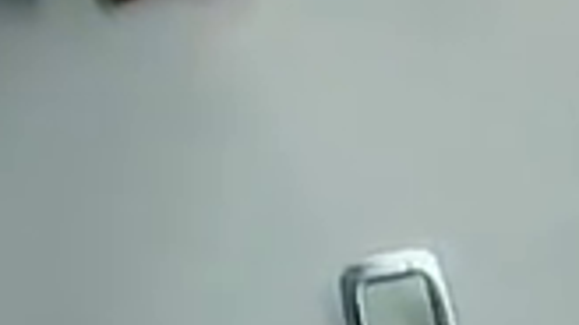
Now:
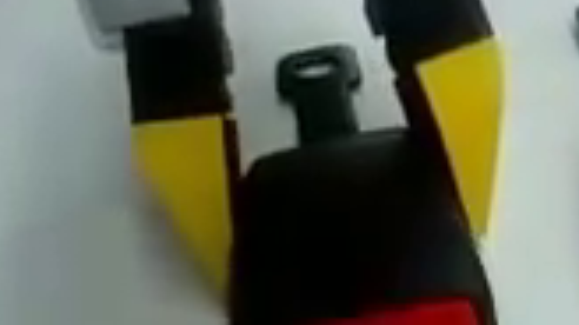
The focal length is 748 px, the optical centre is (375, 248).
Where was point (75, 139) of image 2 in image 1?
out of view
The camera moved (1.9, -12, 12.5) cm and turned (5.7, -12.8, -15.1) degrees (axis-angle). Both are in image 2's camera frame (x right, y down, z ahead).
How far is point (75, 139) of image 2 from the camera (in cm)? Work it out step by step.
In image 1: out of view, so can't triangulate
Depth ≈ 25.4 cm
